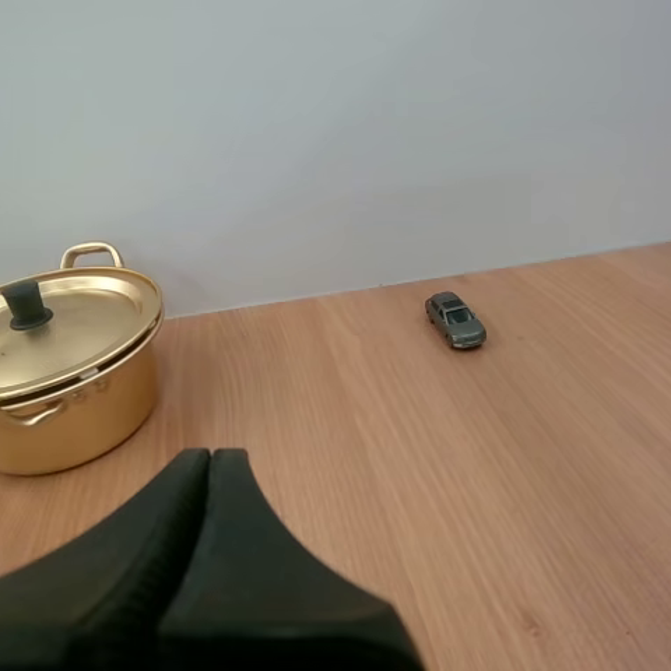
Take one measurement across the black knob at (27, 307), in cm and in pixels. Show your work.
Real span ≈ 3.0 cm
Edge pixels: (19, 282), (34, 328)
Apparent span = sqrt((34 - 19)^2 + (328 - 282)^2) = 48 px
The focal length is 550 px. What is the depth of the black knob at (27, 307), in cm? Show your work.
Depth = focal length * real span / apparent span = 550 * 3.0 / 48 = 34.4 cm
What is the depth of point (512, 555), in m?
0.250
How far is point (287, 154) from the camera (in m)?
0.441
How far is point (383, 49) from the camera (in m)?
0.408
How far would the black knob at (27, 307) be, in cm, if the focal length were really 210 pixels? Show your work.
Depth = focal length * real span / apparent span = 210 * 3.0 / 48 = 13.1 cm
